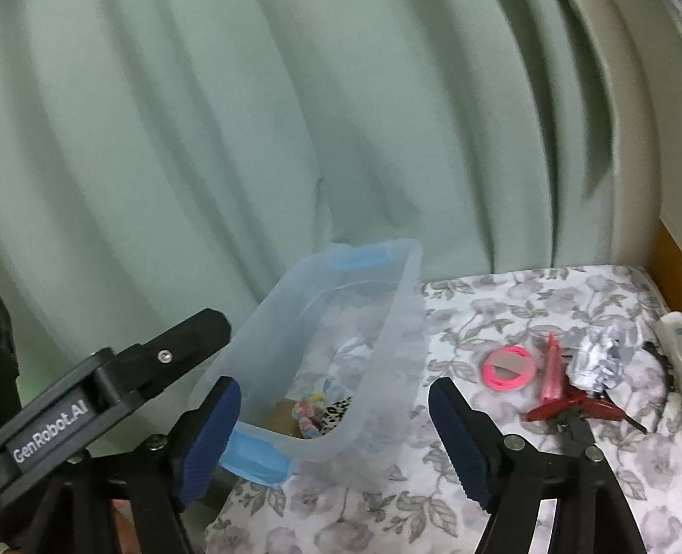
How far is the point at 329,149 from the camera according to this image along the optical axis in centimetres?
45.9

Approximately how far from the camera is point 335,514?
0.266 meters

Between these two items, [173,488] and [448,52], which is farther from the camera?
[448,52]

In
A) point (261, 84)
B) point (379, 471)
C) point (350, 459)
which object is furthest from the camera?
point (261, 84)

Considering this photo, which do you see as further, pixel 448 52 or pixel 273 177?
pixel 273 177

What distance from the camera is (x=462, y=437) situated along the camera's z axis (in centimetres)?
8.0

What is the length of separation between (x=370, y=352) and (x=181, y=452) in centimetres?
43.5

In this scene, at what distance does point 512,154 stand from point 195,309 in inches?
20.94

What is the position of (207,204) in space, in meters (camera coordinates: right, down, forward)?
(-0.226, -0.126, 0.475)

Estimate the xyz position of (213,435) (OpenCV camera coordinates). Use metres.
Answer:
(-0.041, 0.050, 0.082)

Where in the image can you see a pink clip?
(553,375)

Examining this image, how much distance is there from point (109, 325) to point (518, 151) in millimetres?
613

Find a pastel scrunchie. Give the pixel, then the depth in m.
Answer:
(309, 407), 0.293 m

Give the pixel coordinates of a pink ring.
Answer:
(509, 370)

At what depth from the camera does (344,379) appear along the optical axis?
1.497ft

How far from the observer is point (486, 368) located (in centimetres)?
34.2

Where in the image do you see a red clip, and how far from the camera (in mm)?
(568,402), 235 mm

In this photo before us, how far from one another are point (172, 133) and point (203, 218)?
6.30 inches

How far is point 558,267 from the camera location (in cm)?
43.9

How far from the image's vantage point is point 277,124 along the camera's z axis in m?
0.449

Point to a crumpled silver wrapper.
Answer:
[595,365]

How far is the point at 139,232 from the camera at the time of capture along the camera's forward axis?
0.379m
